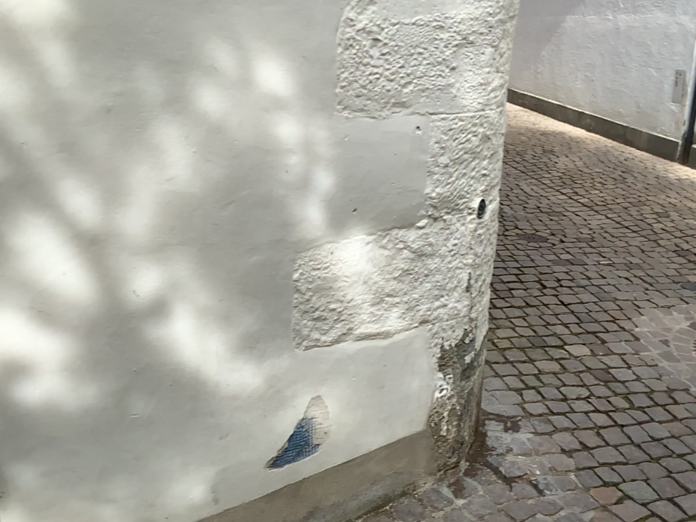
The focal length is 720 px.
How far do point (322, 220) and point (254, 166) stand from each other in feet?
0.78

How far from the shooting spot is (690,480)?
231 cm

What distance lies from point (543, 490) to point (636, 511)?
27 centimetres

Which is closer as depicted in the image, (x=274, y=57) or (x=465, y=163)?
(x=274, y=57)

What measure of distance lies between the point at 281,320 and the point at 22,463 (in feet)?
2.10

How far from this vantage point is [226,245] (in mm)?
1643

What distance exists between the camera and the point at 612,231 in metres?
4.81

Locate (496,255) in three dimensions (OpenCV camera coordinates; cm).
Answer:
(85, -3, 412)

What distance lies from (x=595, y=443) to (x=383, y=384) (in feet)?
3.06

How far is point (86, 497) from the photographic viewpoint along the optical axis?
161 centimetres

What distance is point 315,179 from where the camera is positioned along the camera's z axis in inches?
67.8

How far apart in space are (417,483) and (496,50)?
4.26 ft

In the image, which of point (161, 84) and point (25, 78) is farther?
point (161, 84)

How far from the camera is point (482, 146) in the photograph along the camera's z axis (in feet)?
6.58

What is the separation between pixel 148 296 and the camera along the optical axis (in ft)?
5.15

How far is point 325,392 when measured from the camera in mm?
1931

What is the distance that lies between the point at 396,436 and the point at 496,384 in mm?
856

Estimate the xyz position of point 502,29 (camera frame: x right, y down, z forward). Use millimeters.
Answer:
(412, -613, 1918)

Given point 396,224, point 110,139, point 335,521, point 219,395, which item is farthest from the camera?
point 335,521

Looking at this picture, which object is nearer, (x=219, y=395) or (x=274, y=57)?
(x=274, y=57)

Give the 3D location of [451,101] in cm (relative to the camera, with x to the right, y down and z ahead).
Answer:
(27, -42, 189)

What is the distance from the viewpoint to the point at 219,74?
1.52 meters

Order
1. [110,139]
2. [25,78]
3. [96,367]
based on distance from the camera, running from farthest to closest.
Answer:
[96,367] > [110,139] > [25,78]
